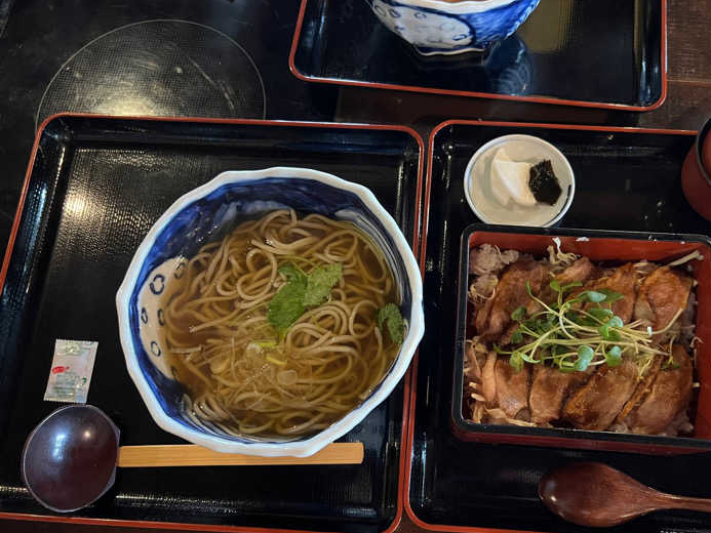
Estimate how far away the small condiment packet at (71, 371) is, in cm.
48.3
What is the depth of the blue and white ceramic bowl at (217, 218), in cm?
40.9
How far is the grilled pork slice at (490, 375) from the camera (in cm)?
45.3
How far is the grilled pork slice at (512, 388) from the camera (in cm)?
45.7
